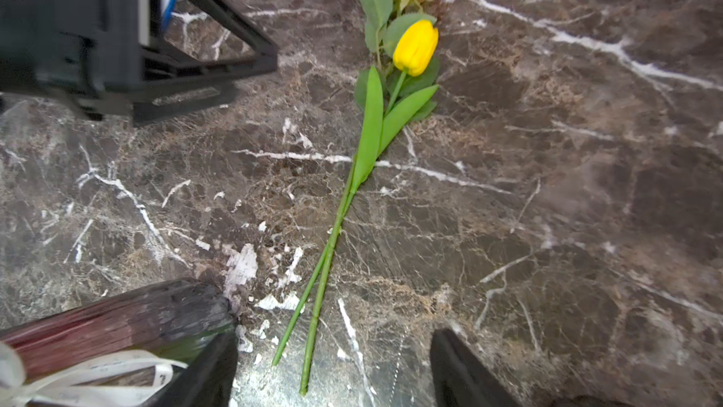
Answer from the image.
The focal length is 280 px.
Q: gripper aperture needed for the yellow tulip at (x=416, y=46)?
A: ~0.033 meters
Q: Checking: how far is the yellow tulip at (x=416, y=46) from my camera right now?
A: ~0.257 meters
